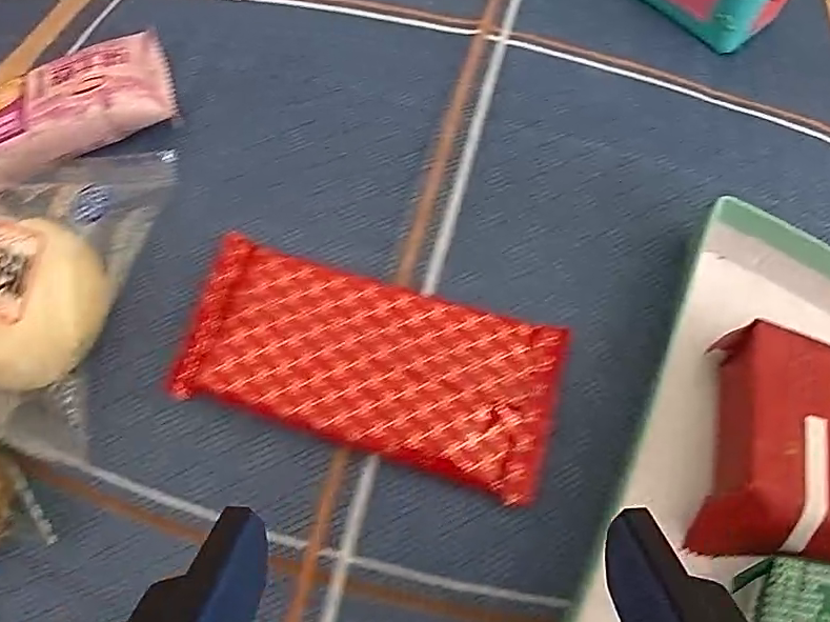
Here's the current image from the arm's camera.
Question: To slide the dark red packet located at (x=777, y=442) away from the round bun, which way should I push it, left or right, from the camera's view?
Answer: right

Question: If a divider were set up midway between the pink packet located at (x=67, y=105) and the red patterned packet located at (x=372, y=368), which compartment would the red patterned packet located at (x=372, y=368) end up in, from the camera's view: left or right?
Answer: right

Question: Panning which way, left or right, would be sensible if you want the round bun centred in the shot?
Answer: left

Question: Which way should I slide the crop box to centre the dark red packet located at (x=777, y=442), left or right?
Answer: right

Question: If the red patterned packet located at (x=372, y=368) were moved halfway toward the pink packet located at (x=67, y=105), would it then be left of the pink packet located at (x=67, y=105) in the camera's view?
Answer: no

